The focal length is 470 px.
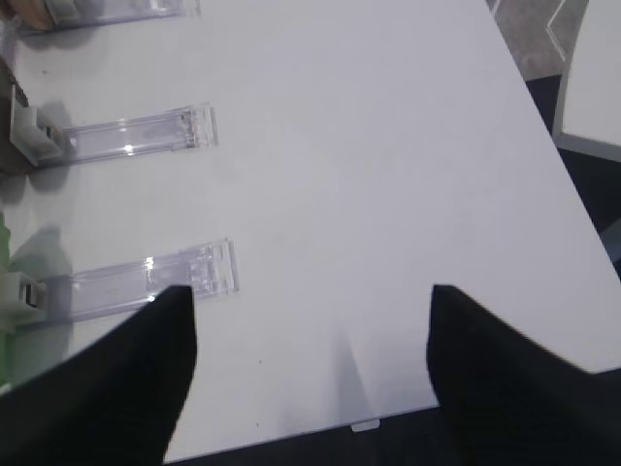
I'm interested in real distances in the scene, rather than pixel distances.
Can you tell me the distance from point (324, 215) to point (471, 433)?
0.881ft

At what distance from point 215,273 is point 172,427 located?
0.237 m

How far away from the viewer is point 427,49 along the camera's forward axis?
16.94 inches

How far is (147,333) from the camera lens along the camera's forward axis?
0.301ft

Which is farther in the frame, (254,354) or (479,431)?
(254,354)

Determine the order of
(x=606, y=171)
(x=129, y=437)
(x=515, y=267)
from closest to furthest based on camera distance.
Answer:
(x=129, y=437), (x=515, y=267), (x=606, y=171)

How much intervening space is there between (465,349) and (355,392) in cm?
22.5

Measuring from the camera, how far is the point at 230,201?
363mm

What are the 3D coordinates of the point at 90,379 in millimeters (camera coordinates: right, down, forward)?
(-35, 25, 75)

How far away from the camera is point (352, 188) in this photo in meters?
0.369

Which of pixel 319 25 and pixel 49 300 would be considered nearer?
pixel 49 300

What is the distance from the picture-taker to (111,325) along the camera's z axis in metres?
0.323

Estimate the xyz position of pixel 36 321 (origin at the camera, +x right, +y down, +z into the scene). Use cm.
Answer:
(-18.4, 6.9, 31.7)

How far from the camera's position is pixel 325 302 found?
330mm

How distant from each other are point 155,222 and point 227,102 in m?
0.121

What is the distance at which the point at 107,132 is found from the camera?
1.274 feet

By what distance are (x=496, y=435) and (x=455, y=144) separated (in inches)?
13.03

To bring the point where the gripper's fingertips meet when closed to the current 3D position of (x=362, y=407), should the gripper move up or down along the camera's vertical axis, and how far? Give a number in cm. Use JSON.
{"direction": "down", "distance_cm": 9.5}

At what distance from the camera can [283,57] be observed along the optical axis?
42.5cm

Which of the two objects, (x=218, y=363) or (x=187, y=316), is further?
(x=218, y=363)

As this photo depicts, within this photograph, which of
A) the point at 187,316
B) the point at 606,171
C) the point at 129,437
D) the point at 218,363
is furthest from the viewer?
the point at 606,171

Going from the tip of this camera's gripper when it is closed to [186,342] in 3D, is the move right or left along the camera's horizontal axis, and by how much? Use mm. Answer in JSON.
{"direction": "left", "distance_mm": 30}

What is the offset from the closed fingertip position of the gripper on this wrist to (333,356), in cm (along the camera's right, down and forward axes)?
(1.4, 6.7, 19.2)

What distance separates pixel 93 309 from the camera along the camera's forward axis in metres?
0.326

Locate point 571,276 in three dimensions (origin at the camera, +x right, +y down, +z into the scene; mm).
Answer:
(185, 41, 341)

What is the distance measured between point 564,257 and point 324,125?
8.20 inches

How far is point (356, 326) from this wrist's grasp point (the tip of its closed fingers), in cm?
20.9
